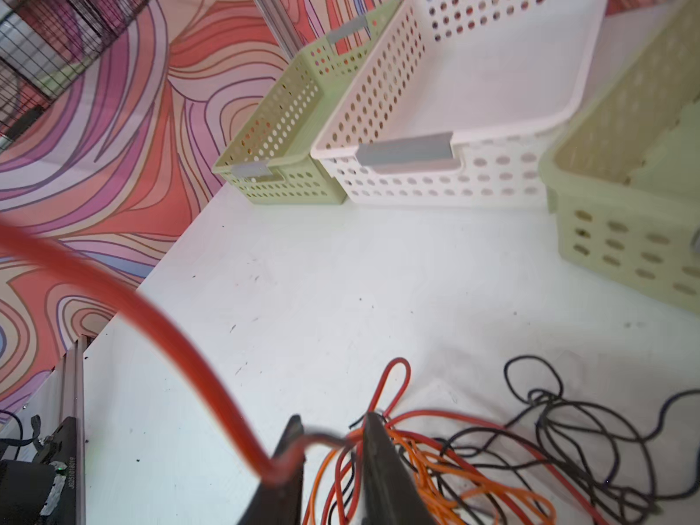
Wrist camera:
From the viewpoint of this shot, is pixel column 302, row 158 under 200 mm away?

Nope

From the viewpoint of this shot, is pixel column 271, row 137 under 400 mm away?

Nope

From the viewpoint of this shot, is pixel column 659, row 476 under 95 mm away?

Nope

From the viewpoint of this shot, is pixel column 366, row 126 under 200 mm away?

Nope

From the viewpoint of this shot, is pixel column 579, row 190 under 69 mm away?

Nope

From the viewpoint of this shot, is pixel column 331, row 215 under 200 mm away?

Nope

